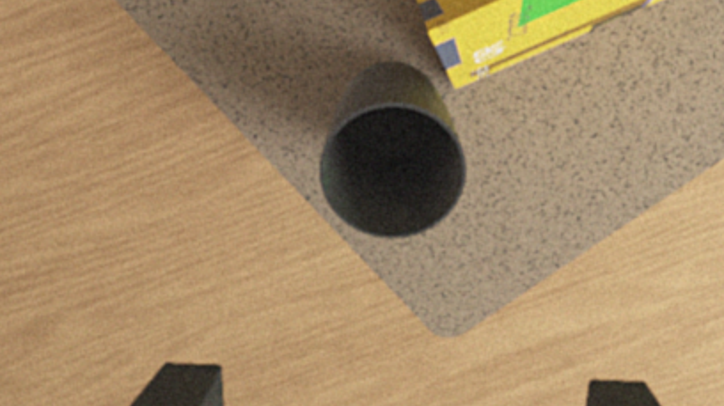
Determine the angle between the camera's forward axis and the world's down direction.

About 25 degrees.

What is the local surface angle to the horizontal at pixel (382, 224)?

About 90 degrees.

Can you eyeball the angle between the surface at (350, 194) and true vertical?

About 1 degree.

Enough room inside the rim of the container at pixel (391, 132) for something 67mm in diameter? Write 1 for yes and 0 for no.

0

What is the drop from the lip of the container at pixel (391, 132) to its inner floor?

About 67mm.

